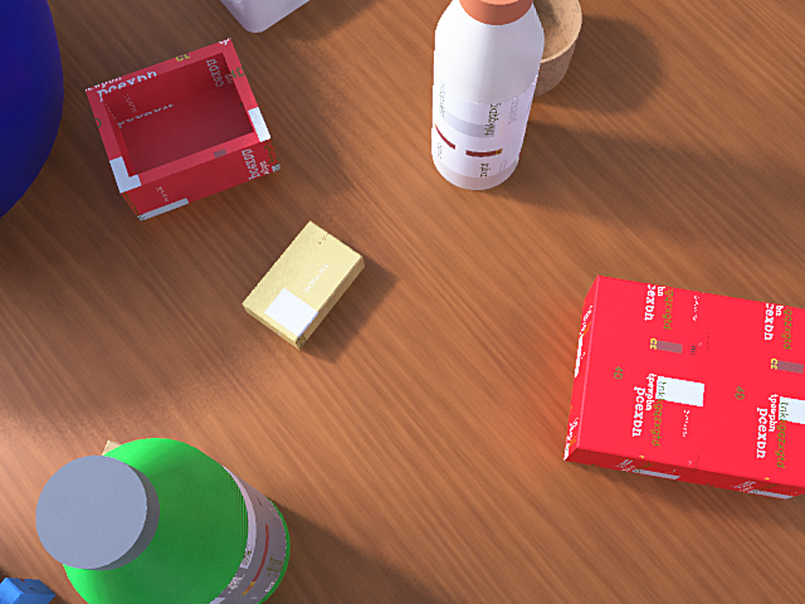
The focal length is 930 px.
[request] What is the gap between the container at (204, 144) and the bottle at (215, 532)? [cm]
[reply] 14.2
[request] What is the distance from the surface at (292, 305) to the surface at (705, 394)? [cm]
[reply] 19.3
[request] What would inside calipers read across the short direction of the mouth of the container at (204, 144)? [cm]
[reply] 4.8
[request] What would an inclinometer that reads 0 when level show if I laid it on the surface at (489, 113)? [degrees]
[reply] 90
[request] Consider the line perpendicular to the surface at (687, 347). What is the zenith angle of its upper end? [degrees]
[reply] 0
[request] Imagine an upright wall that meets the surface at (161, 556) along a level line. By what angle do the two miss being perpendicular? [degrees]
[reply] 66
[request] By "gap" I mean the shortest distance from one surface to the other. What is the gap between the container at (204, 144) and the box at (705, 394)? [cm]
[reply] 17.0
